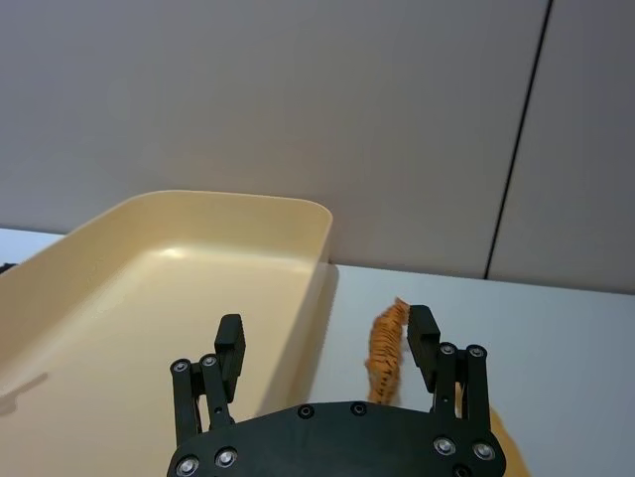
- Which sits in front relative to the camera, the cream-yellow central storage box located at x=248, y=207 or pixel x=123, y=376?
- pixel x=123, y=376
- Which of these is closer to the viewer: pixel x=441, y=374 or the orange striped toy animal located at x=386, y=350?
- pixel x=441, y=374
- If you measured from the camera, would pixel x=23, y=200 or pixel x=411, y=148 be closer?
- pixel x=411, y=148
